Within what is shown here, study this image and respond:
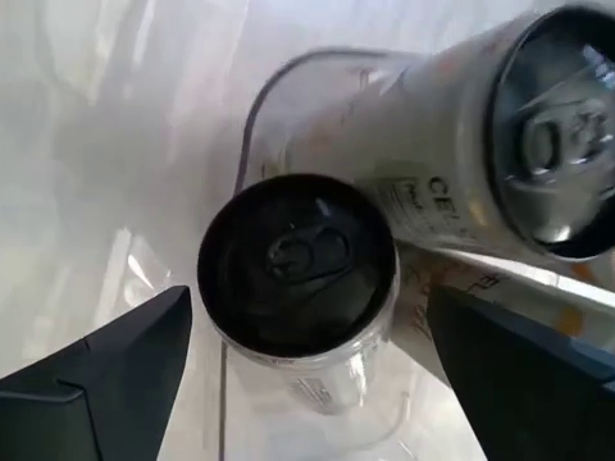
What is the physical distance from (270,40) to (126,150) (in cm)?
10.0

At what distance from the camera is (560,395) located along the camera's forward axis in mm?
67

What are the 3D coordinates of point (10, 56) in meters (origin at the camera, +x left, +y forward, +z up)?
(0.140, 0.185, 0.082)

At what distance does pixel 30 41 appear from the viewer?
0.187 m

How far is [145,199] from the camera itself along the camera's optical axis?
221mm

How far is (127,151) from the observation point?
0.213 m

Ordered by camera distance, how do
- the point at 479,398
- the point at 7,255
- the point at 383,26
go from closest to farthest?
the point at 479,398 → the point at 7,255 → the point at 383,26

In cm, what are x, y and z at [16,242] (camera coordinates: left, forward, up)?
(14.9, 20.1, -0.6)

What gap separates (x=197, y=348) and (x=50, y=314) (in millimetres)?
85

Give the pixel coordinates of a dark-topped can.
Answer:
[297,261]

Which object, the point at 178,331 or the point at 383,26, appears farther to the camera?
the point at 383,26

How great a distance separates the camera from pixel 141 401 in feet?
0.242

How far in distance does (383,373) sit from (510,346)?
0.245 meters

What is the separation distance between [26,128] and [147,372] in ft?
0.579

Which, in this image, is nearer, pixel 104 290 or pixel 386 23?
pixel 104 290

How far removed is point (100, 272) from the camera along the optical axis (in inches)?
8.66

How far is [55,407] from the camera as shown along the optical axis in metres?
0.049

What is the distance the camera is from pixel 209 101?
22.3 cm
